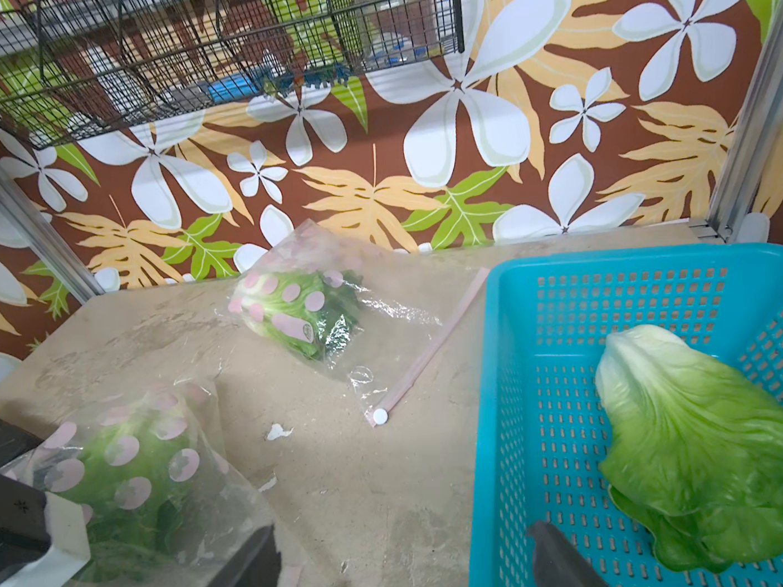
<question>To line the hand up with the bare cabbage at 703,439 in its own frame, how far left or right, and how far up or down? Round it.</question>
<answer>Right: 19 centimetres / down: 8 centimetres.</answer>
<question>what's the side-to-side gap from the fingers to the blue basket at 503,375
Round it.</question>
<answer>Right: 8 centimetres.</answer>
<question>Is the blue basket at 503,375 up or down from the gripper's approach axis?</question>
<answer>Down.</answer>
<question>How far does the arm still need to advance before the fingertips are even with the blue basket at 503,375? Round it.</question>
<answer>20 centimetres.</answer>
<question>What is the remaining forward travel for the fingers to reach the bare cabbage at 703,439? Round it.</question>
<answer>13 centimetres.</answer>
